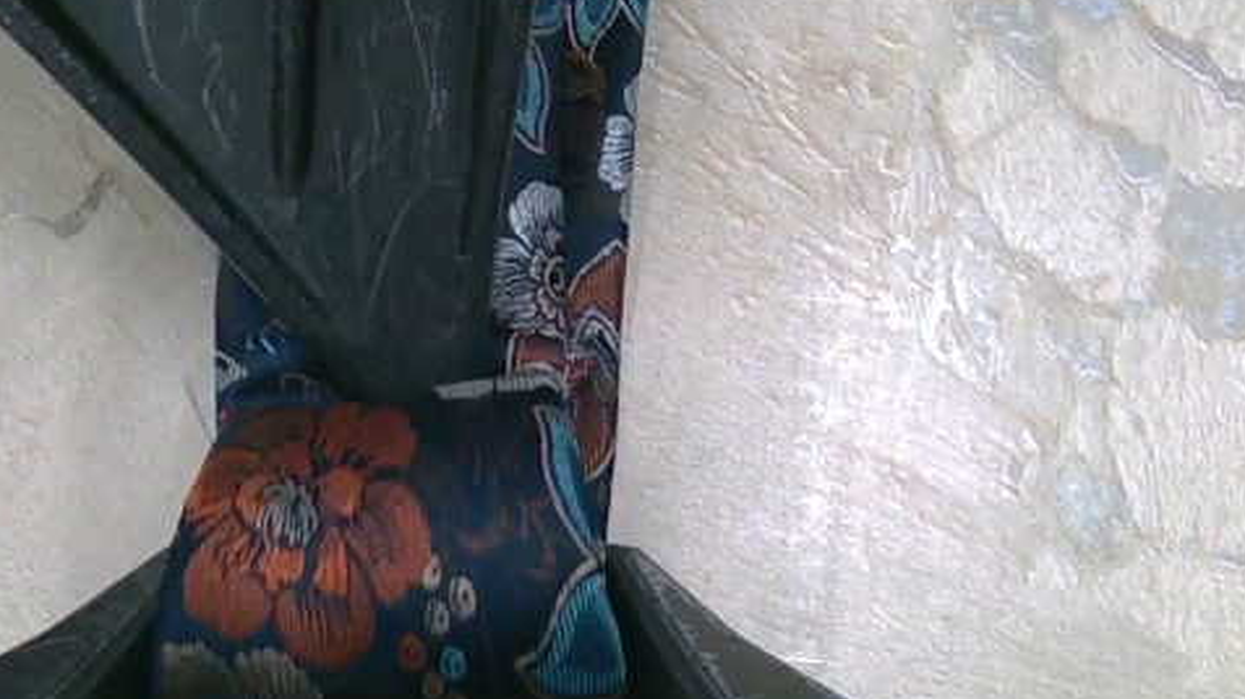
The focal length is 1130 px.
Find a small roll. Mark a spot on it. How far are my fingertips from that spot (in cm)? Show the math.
Where the fingertips would meet: at (410, 571), depth ≈ 14.8 cm
Small roll: at (384, 609), depth ≈ 11.4 cm
Forward = object depth - fingertip depth = 11.4 - 14.8 = -3.4 cm
Right of the fingertips ≈ -0.1 cm
Down from the fingertips ≈ -0.2 cm
Distance = sqrt(forward^2 + right^2 + down^2) = sqrt((-3.4)^2 + (-0.1)^2 + (-0.2)^2) = 3.4 cm
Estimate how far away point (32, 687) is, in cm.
9.4
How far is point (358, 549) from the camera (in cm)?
11.6
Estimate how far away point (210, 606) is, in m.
0.114
